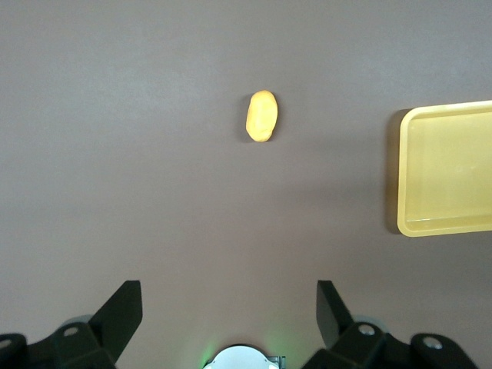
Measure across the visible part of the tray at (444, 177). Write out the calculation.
True size ~ 25.8 cm
Opposite edges: (444, 105), (444, 233)
Size in the image = 233 - 105 = 128 px
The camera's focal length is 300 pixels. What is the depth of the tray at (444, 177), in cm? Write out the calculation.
Depth = focal length * true size / size in the image = 300 * 25.8 / 128 = 60.5 cm
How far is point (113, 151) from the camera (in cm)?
59.8
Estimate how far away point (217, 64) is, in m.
0.554
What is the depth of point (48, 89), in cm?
57.0
